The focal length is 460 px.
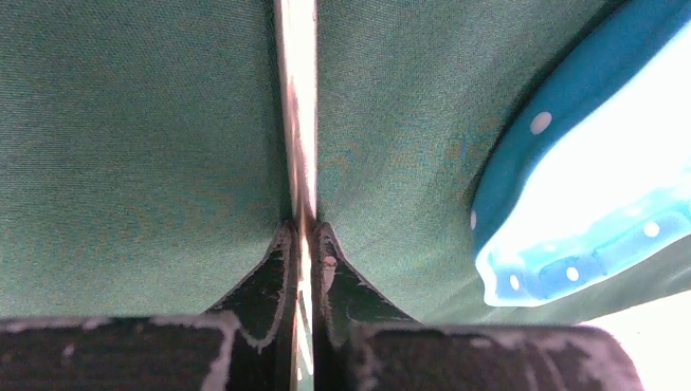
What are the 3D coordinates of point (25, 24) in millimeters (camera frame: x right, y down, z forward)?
(-54, -29, 72)

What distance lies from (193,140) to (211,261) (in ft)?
0.17

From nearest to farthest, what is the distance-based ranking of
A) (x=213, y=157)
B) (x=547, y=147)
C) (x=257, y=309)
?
(x=257, y=309) → (x=213, y=157) → (x=547, y=147)

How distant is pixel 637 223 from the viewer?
10.44 inches

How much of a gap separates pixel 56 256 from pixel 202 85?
6.2 cm

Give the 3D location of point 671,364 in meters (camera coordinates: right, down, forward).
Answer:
(0.481, 0.250, 0.722)

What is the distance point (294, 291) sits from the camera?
0.09 metres

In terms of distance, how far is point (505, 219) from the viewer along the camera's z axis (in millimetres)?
156

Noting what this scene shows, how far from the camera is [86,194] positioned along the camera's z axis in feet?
0.34

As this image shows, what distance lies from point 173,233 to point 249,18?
0.216ft

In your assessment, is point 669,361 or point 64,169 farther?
point 669,361

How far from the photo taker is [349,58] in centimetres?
10.8

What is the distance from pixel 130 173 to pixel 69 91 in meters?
0.03

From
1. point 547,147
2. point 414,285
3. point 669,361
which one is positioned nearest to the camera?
point 547,147

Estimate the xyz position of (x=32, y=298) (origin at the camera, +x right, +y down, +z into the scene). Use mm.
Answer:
(-87, 29, 121)

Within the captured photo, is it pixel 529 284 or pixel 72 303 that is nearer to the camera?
pixel 72 303

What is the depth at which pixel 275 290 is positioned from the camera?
91 millimetres

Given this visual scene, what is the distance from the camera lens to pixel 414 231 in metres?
0.18

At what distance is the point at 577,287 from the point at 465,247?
87 mm

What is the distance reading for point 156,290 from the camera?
14.2 cm

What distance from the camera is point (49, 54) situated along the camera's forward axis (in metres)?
0.08

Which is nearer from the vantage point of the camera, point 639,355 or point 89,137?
point 89,137

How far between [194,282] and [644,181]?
8.33 inches
